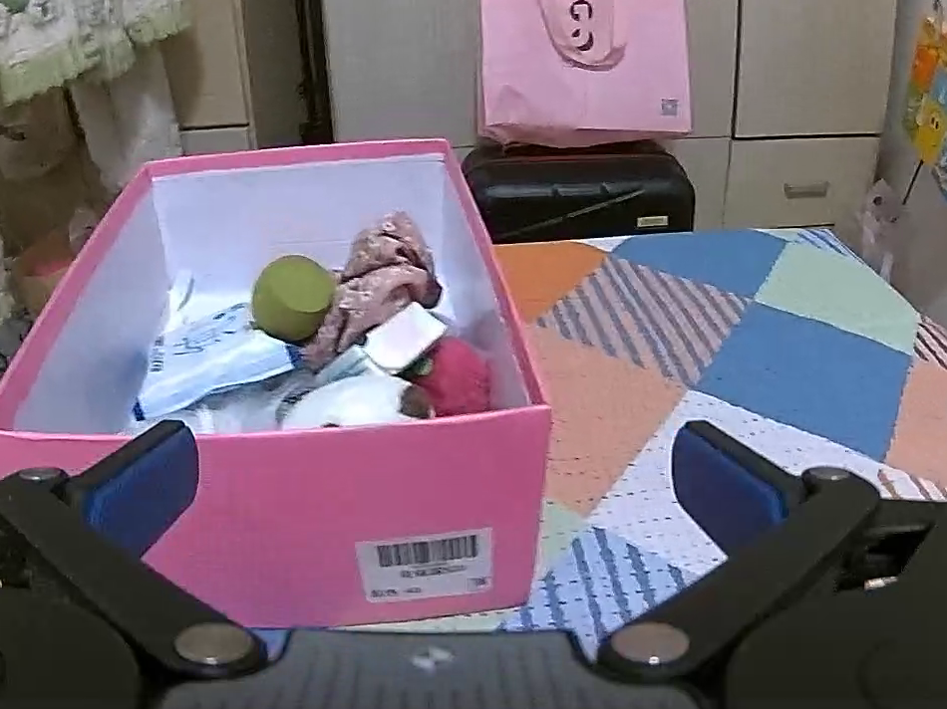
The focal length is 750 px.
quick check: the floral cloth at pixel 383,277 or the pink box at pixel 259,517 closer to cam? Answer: The pink box.
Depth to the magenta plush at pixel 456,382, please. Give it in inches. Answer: 14.0 inches.
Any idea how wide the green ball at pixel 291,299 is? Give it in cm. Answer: 3.9 centimetres.
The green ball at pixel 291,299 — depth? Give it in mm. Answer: 353 millimetres.
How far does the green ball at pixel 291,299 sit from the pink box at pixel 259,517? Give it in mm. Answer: 131 millimetres.
